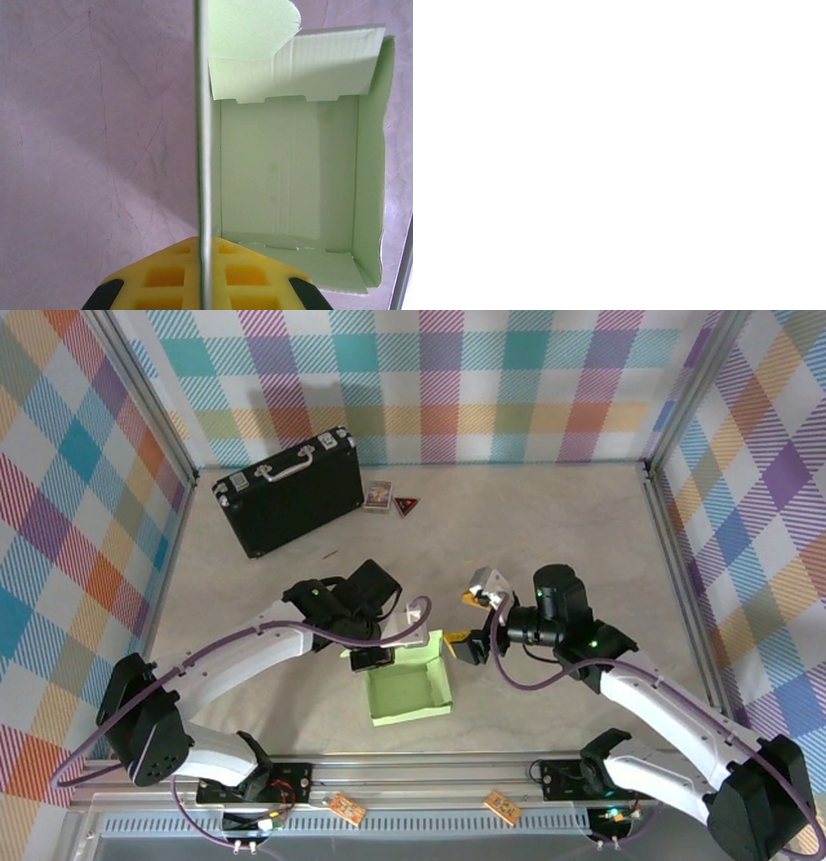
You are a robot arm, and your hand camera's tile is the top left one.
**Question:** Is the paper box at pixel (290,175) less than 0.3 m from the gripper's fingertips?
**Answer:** Yes

